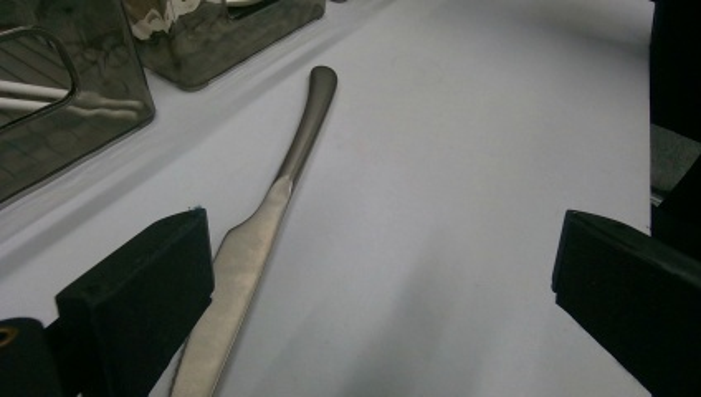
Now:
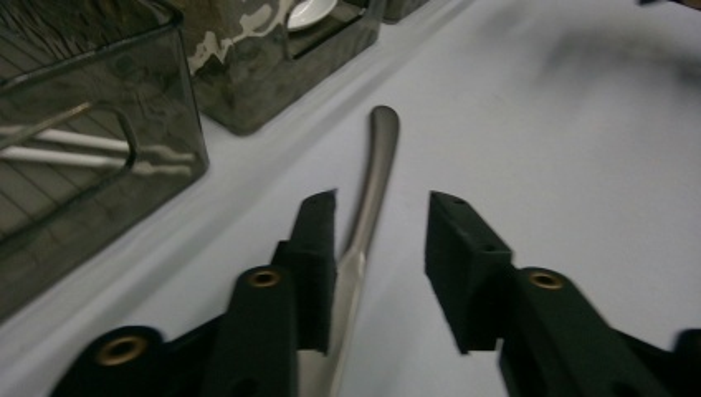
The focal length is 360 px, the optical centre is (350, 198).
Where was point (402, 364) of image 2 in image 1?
[321, 267]
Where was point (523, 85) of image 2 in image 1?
[459, 50]
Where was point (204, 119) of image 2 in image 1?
[152, 75]
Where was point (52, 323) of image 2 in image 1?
out of view
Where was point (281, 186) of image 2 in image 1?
[223, 131]
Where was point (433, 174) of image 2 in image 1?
[366, 121]
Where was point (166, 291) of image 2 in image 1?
[109, 213]
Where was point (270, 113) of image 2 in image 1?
[216, 71]
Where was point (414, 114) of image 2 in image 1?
[353, 74]
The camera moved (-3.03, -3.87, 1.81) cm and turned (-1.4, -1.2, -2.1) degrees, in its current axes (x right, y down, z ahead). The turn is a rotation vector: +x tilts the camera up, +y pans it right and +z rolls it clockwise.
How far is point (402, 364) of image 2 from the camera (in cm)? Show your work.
Same point in image 1: (321, 267)
Lens distortion: small
With the camera's turn undone = (321, 267) rotated by (1.4, 1.2, 2.1) degrees = (326, 257)
Shift in y = 257 - 364 = -107 px
Pixels from centre = 257 - 198 = 59 px
Depth = (focal length × move down - pixels from centre × move ahead) / shift = (360 × (-3.87) - 59 × 1.81) / (-107) = (-1393.2 - 106.79) / (-107) = -1499.99 / (-107) = 14.0 cm
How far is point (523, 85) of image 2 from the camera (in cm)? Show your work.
Same point in image 1: (459, 50)
Lens distortion: small
With the camera's turn undone = (459, 50) rotated by (1.4, 1.2, 2.1) degrees = (474, 43)
Shift in x = 474 - 523 = -49 px
Pixels from centre = 474 - 350 = 124 px
Depth = (focal length × move right - pixels from centre × move ahead) / shift = (360 × (-3.03) - 124 × 1.81) / (-49) = (-1090.8 - 224.44) / (-49) = -1315.24 / (-49) = 26.8 cm
